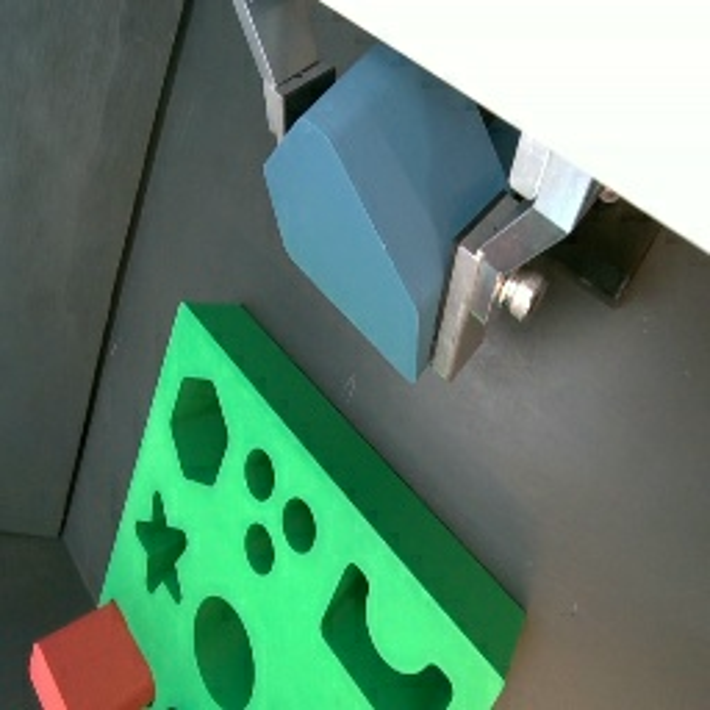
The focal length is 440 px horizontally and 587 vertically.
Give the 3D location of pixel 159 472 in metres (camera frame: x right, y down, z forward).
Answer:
(-0.123, 0.057, 0.285)

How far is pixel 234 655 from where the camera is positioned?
29.1 cm

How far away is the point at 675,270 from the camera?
178mm

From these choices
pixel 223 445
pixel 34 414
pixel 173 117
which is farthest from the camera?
pixel 34 414

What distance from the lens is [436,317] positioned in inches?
5.13

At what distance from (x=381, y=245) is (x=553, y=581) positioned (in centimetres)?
16.4

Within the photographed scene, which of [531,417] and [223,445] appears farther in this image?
[223,445]

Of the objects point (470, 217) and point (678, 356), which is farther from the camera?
point (678, 356)

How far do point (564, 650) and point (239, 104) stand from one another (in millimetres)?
314

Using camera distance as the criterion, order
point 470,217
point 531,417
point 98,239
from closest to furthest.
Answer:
point 470,217 → point 531,417 → point 98,239

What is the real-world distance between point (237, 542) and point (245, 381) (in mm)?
71

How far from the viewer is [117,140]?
13.40 inches

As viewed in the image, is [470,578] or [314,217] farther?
[470,578]

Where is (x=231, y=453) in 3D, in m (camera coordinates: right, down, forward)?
(-0.066, 0.041, 0.249)

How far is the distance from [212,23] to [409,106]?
0.848 ft

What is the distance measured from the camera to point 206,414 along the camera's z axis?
0.988ft

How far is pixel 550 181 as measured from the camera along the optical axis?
9.7cm

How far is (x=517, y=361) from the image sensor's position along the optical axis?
21.2 centimetres

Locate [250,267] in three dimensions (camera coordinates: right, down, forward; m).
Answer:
(-0.067, -0.047, 0.303)

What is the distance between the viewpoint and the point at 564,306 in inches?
7.89

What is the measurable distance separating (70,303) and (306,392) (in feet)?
0.82

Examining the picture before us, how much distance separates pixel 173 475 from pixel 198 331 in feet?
0.24

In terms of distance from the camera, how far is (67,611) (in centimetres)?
41.8
